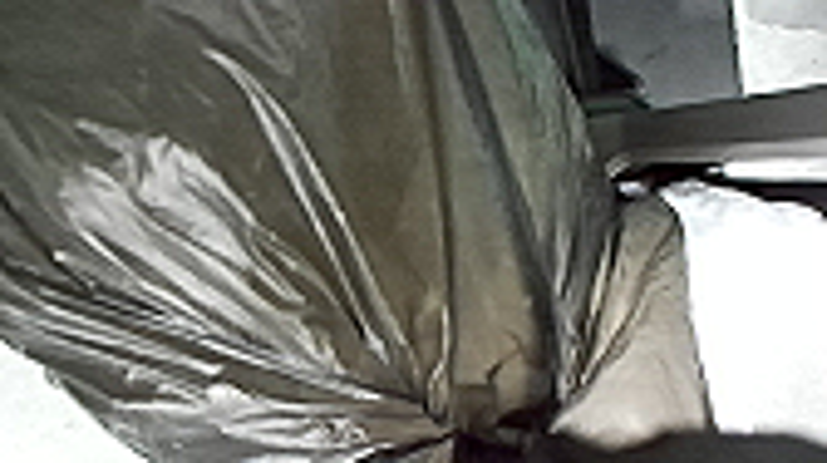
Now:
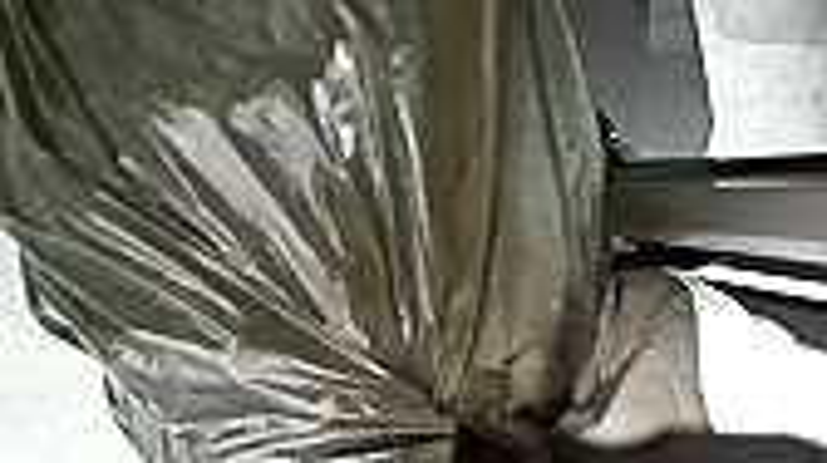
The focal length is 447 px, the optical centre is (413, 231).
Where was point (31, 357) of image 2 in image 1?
hidden
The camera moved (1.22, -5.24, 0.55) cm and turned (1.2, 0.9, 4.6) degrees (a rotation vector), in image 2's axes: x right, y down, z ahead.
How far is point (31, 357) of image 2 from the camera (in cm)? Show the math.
In image 1: hidden, so can't triangulate
Depth ≈ 59.8 cm
